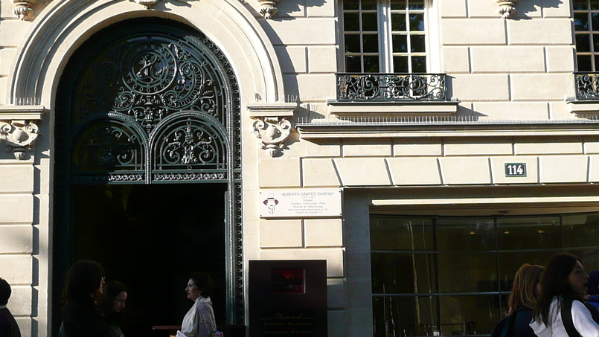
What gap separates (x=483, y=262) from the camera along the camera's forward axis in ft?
44.0

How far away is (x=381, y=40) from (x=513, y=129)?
2.42 m

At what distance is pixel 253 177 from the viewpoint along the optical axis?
1248 centimetres

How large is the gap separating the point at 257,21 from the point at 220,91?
3.96ft

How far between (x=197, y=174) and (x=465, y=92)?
13.8 feet

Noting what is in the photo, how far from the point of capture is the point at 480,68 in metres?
12.9

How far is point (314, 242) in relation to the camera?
12258 mm

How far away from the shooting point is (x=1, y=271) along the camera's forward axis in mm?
11967

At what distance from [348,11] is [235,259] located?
419 cm

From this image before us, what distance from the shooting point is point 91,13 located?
42.0 feet

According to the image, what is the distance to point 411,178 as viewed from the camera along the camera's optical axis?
1254cm

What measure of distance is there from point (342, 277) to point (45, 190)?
4471mm

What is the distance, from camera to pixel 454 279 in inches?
524

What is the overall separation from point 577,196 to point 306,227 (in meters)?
4.15

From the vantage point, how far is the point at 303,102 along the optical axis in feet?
41.6

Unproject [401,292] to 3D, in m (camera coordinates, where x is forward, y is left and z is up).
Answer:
(12.97, -1.55, -1.89)

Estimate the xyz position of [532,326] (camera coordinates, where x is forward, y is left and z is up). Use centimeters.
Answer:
(547, -149, -101)

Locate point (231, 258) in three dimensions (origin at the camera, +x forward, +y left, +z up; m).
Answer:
(12.54, 1.00, -1.33)
